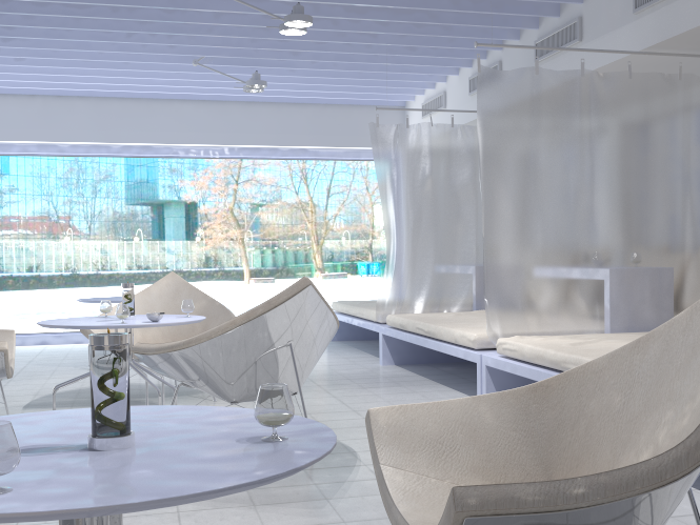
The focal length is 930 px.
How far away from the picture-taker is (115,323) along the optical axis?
14.9ft

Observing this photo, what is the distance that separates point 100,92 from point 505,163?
5.61 meters

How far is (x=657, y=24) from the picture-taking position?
5.13 meters

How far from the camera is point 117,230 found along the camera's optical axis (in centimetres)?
1122

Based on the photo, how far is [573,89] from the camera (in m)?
5.15

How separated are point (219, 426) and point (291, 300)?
7.29ft

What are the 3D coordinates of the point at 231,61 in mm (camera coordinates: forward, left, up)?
(7952, 992, 1683)

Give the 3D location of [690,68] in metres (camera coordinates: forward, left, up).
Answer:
(5.84, -2.16, 1.23)

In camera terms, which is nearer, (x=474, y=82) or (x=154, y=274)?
(x=474, y=82)

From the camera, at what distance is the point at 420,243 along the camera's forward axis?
726 centimetres

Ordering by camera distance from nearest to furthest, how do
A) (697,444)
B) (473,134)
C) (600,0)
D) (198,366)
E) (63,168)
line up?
(697,444), (198,366), (600,0), (473,134), (63,168)

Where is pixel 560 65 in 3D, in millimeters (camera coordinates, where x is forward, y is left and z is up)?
(6339, -1437, 1343)

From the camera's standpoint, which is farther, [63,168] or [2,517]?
[63,168]

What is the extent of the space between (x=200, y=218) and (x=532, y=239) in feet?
22.8

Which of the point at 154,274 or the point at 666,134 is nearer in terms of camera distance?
the point at 666,134

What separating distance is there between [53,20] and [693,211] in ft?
14.7

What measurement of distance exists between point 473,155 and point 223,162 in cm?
489

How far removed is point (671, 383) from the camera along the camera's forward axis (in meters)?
1.95

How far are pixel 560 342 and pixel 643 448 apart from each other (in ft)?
8.82

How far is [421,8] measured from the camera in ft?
20.2

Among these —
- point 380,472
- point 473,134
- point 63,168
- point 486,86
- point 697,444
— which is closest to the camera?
point 697,444

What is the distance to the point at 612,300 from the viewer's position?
5.18 metres

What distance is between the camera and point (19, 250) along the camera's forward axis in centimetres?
1099
